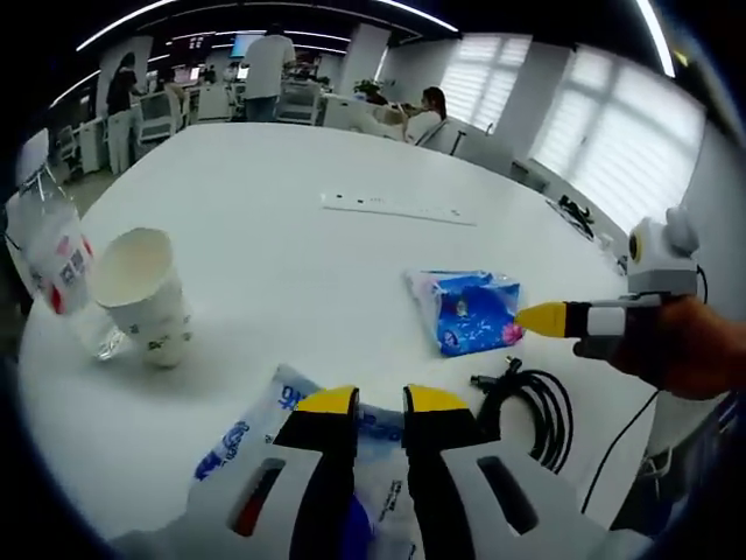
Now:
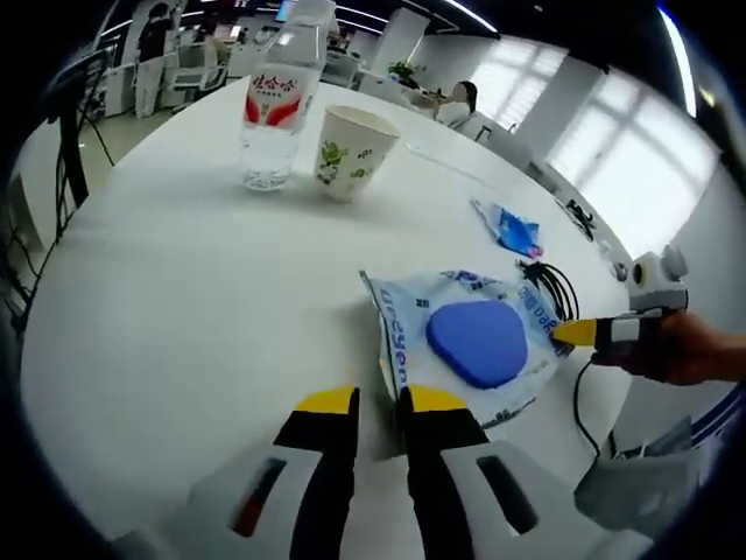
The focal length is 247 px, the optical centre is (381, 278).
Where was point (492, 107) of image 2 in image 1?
[466, 110]
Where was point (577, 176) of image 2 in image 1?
[566, 167]
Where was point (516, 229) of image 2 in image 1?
[483, 306]
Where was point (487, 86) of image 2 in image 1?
[458, 89]
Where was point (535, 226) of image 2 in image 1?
[515, 289]
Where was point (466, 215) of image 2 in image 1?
[388, 316]
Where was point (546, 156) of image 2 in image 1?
[528, 153]
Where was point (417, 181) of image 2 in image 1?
[308, 273]
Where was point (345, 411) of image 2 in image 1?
on the gripper
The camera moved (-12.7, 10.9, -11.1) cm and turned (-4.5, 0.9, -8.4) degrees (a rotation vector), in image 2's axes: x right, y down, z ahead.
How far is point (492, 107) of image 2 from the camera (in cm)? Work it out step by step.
In image 1: (466, 110)
Lens distortion: too large to triangulate
Estimated depth ≈ 298.8 cm
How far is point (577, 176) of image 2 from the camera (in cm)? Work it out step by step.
In image 1: (566, 167)
Lens distortion: too large to triangulate
Estimated depth ≈ 190.1 cm
